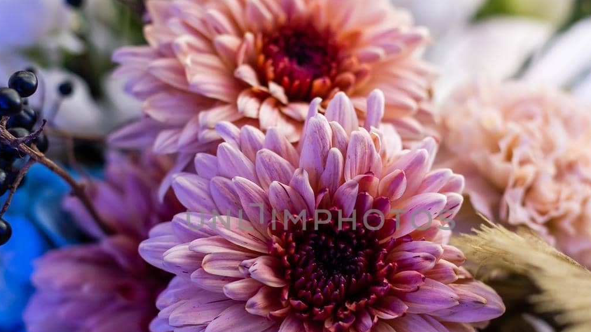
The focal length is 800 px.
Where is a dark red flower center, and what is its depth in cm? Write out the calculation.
Pixel: (332, 269)
Opposite edges: (283, 267), (391, 274)
Apparent size = √((391 - 283)² + (274 - 267)²) = 108 px
Physical size ≈ 2.3 cm
Depth = focal length × physical size / apparent size = 800 × 2.3 / 108 = 17.0 cm
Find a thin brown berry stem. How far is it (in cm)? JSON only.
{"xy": [36, 157], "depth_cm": 16.8}
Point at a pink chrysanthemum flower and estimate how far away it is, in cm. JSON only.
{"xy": [320, 271], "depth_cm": 17.3}
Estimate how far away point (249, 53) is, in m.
0.192
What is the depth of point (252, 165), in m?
0.168
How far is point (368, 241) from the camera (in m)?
0.174
